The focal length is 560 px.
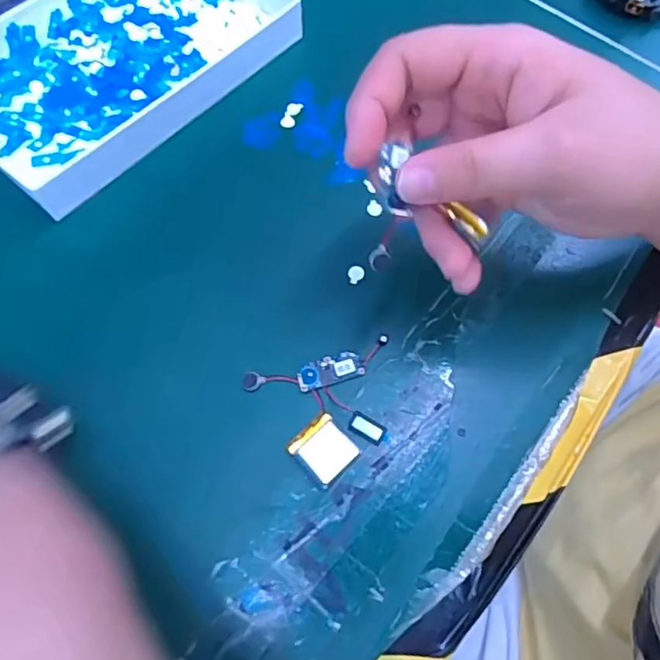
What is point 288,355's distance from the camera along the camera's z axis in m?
0.252

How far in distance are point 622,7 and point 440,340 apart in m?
0.254

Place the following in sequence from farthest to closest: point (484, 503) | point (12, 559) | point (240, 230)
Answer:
point (240, 230), point (484, 503), point (12, 559)

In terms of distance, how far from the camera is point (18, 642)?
13.9cm

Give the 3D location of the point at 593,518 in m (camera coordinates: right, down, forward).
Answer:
(0.148, 0.106, 0.314)

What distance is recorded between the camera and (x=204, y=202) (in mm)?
280

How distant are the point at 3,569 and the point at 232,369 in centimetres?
11.4

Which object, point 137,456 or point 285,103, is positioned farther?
point 285,103

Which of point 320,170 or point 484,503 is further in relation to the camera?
point 320,170

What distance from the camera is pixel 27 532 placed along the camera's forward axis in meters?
0.158

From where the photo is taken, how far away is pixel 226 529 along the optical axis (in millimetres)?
228

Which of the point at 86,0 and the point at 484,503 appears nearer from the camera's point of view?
the point at 484,503

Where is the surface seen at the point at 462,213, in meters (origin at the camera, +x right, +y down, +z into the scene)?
(0.048, -0.042, 0.197)

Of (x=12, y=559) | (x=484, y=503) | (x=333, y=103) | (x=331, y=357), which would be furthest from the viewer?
(x=333, y=103)

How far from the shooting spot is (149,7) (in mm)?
322

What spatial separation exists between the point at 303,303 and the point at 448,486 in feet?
0.334

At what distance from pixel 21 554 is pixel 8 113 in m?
0.241

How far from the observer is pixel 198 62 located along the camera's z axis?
12.33 inches

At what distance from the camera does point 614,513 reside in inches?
12.40

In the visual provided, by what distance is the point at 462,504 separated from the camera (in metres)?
0.227

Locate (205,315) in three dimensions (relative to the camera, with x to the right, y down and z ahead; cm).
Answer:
(-5.6, -0.7, 26.2)

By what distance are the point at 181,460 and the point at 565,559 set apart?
8.39 inches

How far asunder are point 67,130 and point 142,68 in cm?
5.3
